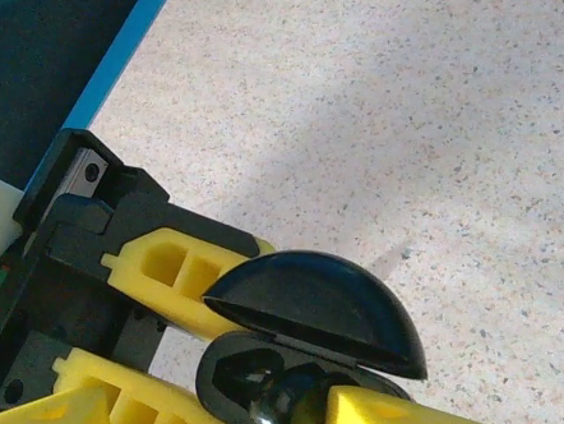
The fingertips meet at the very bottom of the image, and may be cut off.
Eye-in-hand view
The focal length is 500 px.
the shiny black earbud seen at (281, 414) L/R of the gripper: right
